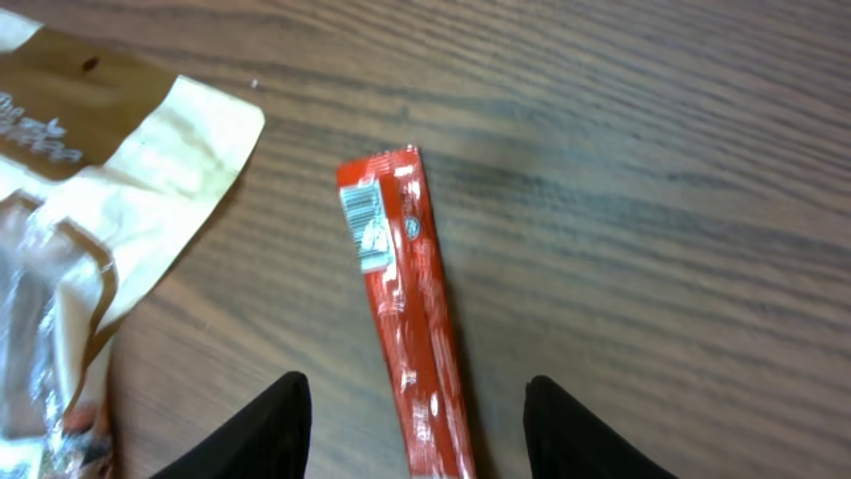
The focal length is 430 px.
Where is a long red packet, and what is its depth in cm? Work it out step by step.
Location: (382, 185)
Edge pixels: (377, 327), (447, 311)
Size in the image = sqrt((447 - 377)^2 + (327 - 311)^2) = 72 px
Real size ≈ 2.8 cm
Distance = focal length * real size / size in the image = 430 * 2.8 / 72 = 16.7 cm
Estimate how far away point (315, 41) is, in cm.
17.2
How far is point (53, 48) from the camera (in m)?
0.19
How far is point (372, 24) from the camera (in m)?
0.17
